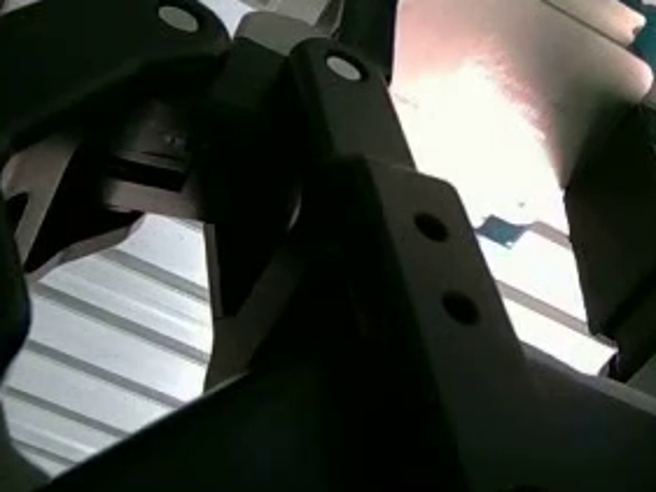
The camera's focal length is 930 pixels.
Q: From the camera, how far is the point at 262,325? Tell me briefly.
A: The point at 262,325 is at a depth of 10.0 cm.
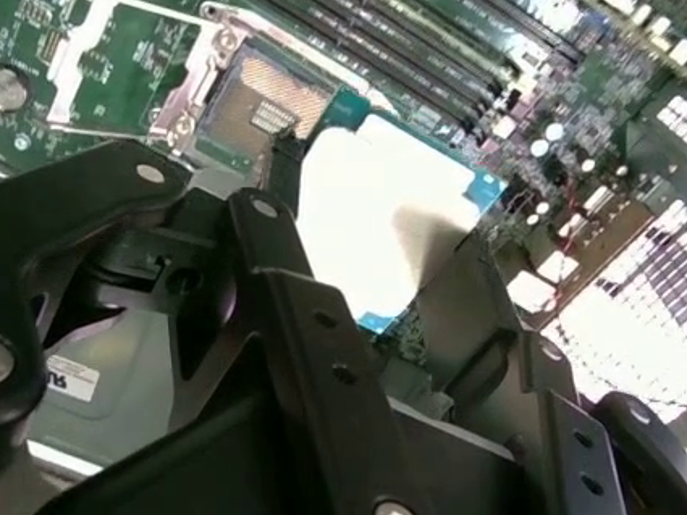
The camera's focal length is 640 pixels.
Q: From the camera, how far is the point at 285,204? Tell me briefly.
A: The point at 285,204 is at a depth of 11.8 cm.
